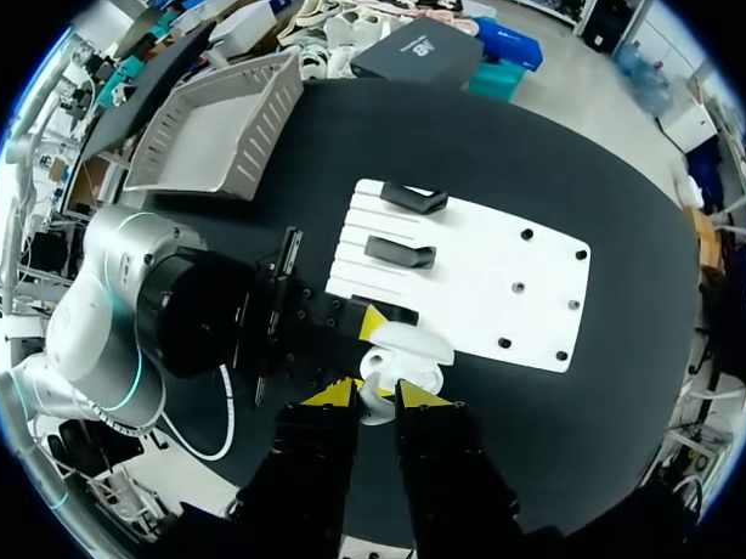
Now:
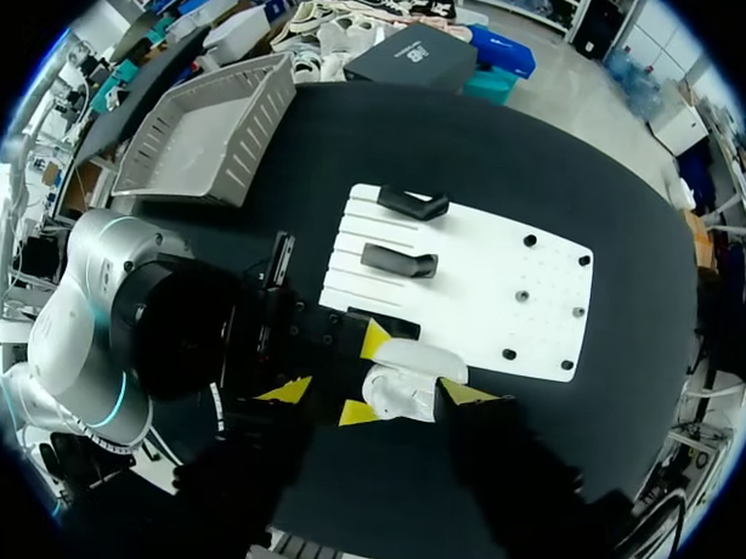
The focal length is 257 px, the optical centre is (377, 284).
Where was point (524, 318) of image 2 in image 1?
[519, 309]
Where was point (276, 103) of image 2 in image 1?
[284, 101]
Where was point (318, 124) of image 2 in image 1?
[325, 121]
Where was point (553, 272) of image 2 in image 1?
[549, 265]
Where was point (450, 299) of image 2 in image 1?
[448, 288]
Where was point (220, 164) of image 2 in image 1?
[232, 161]
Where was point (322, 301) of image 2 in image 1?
[328, 289]
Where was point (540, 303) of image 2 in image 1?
[535, 294]
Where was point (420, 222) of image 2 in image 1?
[421, 216]
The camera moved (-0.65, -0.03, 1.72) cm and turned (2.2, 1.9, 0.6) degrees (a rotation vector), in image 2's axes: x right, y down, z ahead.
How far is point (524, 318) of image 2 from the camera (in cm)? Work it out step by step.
Same point in image 1: (519, 309)
Lens distortion: too large to triangulate
Depth ≈ 23.2 cm
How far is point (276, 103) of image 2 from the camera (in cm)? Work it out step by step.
Same point in image 1: (284, 101)
Lens distortion: too large to triangulate
Depth ≈ 27.3 cm
